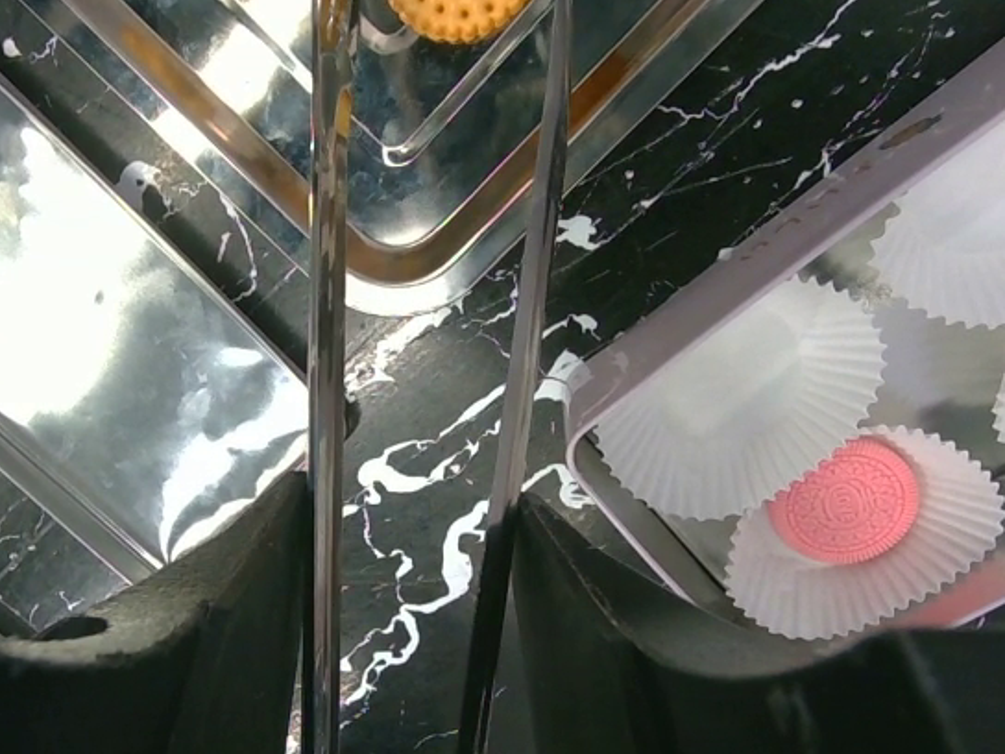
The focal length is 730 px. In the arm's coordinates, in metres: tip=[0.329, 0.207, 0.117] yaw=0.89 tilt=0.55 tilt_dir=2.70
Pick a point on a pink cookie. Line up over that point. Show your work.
Pink cookie: at (843, 514)
Where the gripper would land: (460, 365)
Offset right in the image ~ 0.128 m
Offset up in the image ~ -0.043 m
Image right, in the arm's axes = (cos(yaw), sin(yaw)) = (cos(0.89), sin(0.89)) = (0.629, 0.777)
Image up, in the arm's axes = (-sin(yaw), cos(yaw)) = (-0.777, 0.629)
Move = offset right * image right + offset up * image up = 0.128 * (0.629, 0.777) + (-0.043) * (-0.777, 0.629) = (0.114, 0.072) m
New position = tip + move = (0.329, 0.207) + (0.114, 0.072) = (0.443, 0.279) m
Length of the move = sqrt(0.114**2 + 0.072**2) = 0.135 m
Lined up before moving (within 0.02 m)? 0.135 >= 0.02, so no
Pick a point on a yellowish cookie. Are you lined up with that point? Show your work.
Yellowish cookie: at (457, 0)
Where the gripper would land: (460, 365)
Offset right in the image ~ 0.000 m
Offset up in the image ~ 0.108 m
Image right, in the arm's axes = (cos(yaw), sin(yaw)) = (cos(0.89), sin(0.89)) = (0.629, 0.777)
Image up, in the arm's axes = (-sin(yaw), cos(yaw)) = (-0.777, 0.629)
Move = offset right * image right + offset up * image up = 0.000 * (0.629, 0.777) + 0.108 * (-0.777, 0.629) = (-0.084, 0.068) m
New position = tip + move = (0.329, 0.207) + (-0.084, 0.068) = (0.245, 0.275) m
Length of the move = sqrt((-0.084)**2 + 0.068**2) = 0.108 m
Lined up (within 0.02 m)? 0.108 >= 0.02, so no
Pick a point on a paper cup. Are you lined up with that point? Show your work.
Paper cup: at (756, 403)
Where the gripper would land: (460, 365)
Offset right in the image ~ 0.089 m
Offset up in the image ~ 0.000 m
Image right, in the arm's axes = (cos(yaw), sin(yaw)) = (cos(0.89), sin(0.89)) = (0.629, 0.777)
Image up, in the arm's axes = (-sin(yaw), cos(yaw)) = (-0.777, 0.629)
Move = offset right * image right + offset up * image up = 0.089 * (0.629, 0.777) + 0.000 * (-0.777, 0.629) = (0.056, 0.069) m
New position = tip + move = (0.329, 0.207) + (0.056, 0.069) = (0.385, 0.276) m
Length of the move = sqrt(0.056**2 + 0.069**2) = 0.089 m
Lined up (within 0.02 m)? 0.089 >= 0.02, so no
